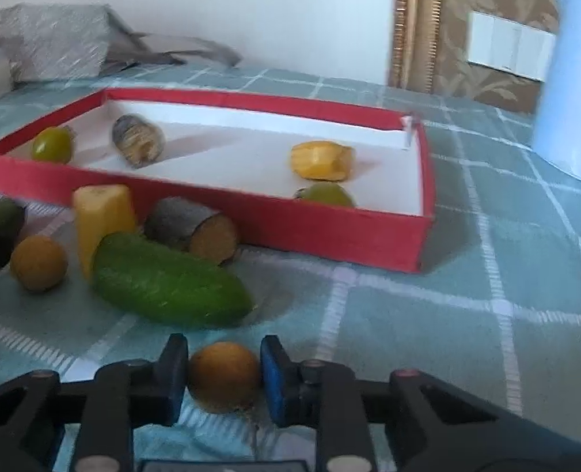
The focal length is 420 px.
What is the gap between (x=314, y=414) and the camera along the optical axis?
0.092 meters

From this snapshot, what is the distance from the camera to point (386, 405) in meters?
0.088

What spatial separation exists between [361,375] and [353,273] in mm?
69

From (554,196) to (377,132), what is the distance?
182mm

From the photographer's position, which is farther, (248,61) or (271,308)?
(248,61)

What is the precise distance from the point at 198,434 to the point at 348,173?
8.74 inches

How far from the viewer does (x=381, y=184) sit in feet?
1.035

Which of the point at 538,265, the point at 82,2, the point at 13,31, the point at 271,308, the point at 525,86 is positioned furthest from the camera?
the point at 82,2

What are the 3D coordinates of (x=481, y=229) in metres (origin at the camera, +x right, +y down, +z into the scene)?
(0.137, -0.005, 0.285)

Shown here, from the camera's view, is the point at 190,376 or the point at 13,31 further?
the point at 13,31

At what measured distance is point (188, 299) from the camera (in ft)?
0.559

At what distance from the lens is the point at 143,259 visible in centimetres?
17.6

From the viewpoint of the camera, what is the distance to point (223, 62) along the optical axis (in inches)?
26.27

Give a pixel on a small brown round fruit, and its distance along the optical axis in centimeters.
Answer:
(222, 375), 11.8 centimeters

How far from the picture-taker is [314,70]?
800mm

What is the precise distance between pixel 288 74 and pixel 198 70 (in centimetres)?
14.2

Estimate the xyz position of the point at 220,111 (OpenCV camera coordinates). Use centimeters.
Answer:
(-6.5, -12.0, 39.7)

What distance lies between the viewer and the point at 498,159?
0.408 m
